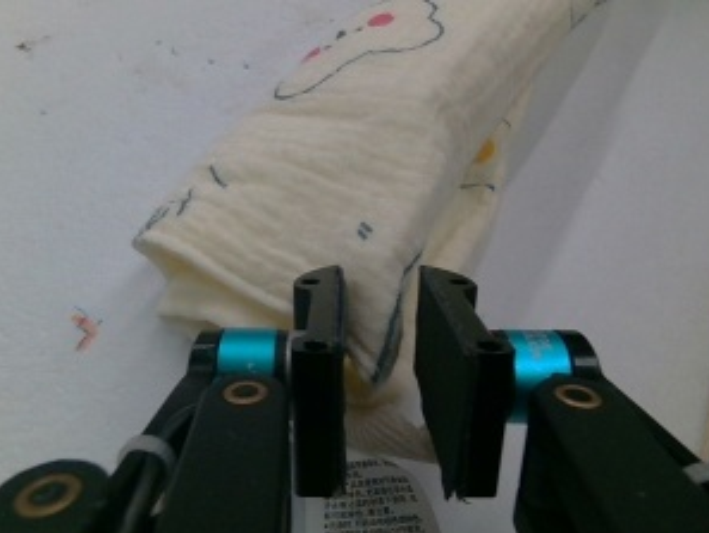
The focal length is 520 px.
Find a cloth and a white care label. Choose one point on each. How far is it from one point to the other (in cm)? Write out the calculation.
Cloth: at (349, 180), depth ~ 12.9 cm
White care label: at (373, 531), depth ~ 11.1 cm
Offset in the image plane ~ 7.9 cm
Depth offset = 12.9 - 11.1 = 1.8 cm
Total distance = sqrt(offset in the image plane**2 + depth offset**2) = sqrt(7.9**2 + 1.8**2) = 8.1 cm
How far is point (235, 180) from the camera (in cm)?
12.6
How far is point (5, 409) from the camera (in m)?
0.124
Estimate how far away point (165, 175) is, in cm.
16.7
